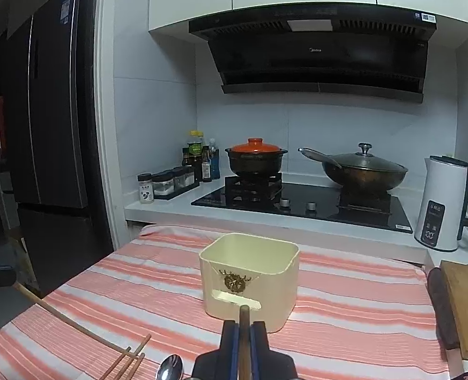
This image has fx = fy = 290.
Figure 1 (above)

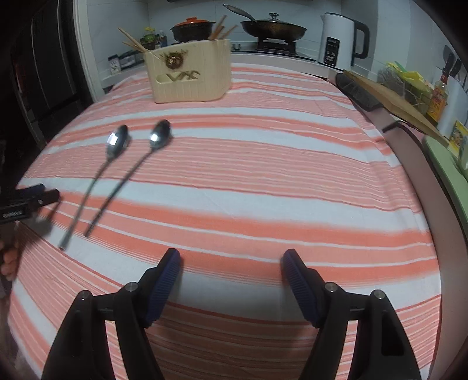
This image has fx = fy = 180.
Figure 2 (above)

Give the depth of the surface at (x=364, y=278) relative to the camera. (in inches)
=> I'd estimate 4.3 in.
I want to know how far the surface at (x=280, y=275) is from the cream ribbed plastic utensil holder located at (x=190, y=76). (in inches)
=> Just about 13.6 in.
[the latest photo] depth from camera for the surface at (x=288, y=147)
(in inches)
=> About 8.2 in.
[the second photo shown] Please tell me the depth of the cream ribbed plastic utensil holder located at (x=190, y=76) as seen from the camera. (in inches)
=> Depth: 10.6 in.
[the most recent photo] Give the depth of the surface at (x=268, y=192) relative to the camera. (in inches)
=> Depth: 6.6 in.
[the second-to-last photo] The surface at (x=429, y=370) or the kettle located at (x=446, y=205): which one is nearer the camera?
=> Closer: the surface at (x=429, y=370)
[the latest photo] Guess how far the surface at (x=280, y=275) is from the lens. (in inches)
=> Approximately 4.7 in.
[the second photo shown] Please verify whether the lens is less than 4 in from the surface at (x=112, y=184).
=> No
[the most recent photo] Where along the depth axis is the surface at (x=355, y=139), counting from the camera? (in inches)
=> I'd estimate 8.7 in.
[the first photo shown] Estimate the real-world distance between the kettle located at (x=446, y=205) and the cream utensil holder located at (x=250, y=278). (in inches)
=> roughly 21.9 in
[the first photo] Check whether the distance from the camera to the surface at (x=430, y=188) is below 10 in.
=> No
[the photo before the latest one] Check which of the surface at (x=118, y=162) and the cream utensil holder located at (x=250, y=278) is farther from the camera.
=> That would be the surface at (x=118, y=162).
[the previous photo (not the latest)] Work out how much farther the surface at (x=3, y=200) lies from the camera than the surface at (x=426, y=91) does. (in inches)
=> Estimated 46.4 in.
